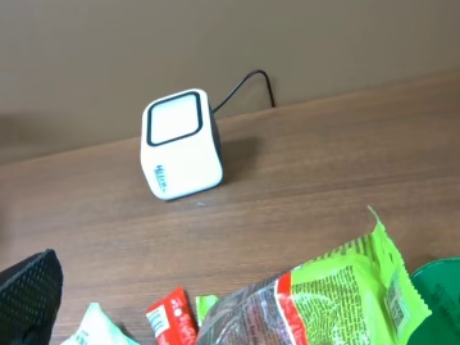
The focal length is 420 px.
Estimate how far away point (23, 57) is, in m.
0.666
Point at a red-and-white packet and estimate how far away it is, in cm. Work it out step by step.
Pixel: (169, 316)
Endpoints: (154, 332), (192, 317)
Apparent size = sqrt((192 - 154)^2 + (332 - 317)^2) = 41 px
Real size: about 3.2 cm
Depth = focal length * real size / apparent size = 420 * 3.2 / 41 = 32.8 cm
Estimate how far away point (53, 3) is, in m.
0.612
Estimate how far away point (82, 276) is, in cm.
41.7
